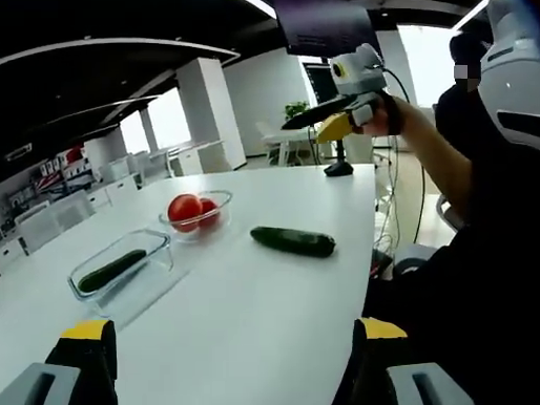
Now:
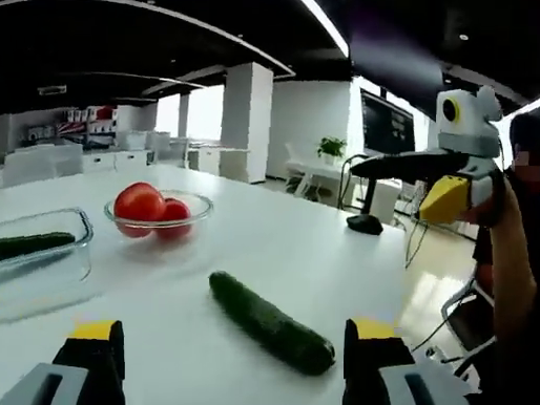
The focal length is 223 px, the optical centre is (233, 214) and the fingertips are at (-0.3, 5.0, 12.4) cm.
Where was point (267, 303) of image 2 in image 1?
[287, 230]
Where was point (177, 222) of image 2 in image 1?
[212, 212]
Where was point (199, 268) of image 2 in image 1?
[239, 232]
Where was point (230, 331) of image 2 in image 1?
[275, 254]
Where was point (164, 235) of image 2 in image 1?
[204, 225]
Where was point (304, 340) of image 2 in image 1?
[314, 238]
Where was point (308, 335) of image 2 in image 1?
[315, 235]
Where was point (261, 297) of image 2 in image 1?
[283, 228]
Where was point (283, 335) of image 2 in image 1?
[303, 241]
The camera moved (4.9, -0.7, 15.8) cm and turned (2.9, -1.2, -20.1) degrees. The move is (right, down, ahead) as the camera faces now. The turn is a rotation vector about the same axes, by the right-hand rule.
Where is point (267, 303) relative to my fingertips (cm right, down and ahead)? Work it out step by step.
Match in image 1: (287, 230)
Lens distortion: too large to triangulate
Depth by eye ≈ 18.7 cm
Right of the camera ≈ 3.0 cm
Down from the camera ≈ 8.0 cm
From the fingertips = (right, down, depth) - fingertips = (3.0, 8.0, 18.7) - (-0.3, 5.0, 12.4) = (3.3, 3.0, 6.3) cm
Between the fingers? no
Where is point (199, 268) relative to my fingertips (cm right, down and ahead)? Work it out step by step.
Match in image 1: (239, 232)
Lens distortion: small
Corrected for the turn = (239, 232) rotated by (-2.9, 1.2, 20.1) degrees = (235, 245)
Shift in x = 235 - 199 = 36 px
Pixels from centre = 235 - 233 = 2 px
Depth = (focal length * move right - pixels from centre * move ahead) / shift = (223 * 4.9 - 2 * 15.8) / 36 = (1092.7 - 31.6) / 36 = 1061.1 / 36 = 29.5 cm
Right of the camera = (x - centre x) * depth / focal length = (199 - 233) * 29.5 / 223 = -4.5 cm
Down from the camera = (y - centre y) * depth / focal length = (268 - 214) * 29.5 / 223 = 7.1 cm
From the fingertips = (right, down, depth) - fingertips = (-4.5, 7.1, 29.5) - (-0.3, 5.0, 12.4) = (-4.2, 2.1, 17.1) cm
Between the fingers? no
